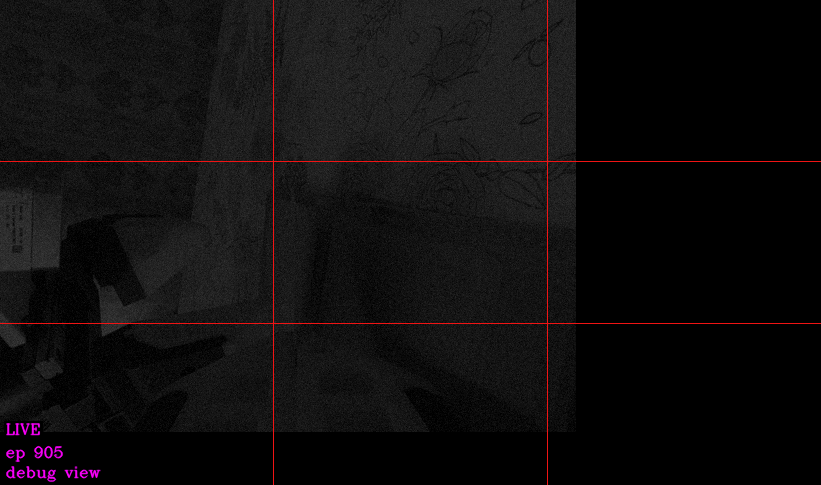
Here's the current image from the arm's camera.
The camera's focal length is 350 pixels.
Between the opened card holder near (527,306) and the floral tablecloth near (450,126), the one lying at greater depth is the floral tablecloth.
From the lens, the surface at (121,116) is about 0.615 m away.
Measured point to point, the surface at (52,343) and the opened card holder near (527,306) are 0.166 m apart.
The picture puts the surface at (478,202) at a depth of 0.080 m.
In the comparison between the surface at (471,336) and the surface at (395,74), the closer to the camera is the surface at (471,336).
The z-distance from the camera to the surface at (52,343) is 0.143 m.
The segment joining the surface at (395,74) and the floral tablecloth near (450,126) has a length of 0.035 m.
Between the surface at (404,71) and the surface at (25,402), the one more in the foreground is the surface at (404,71).
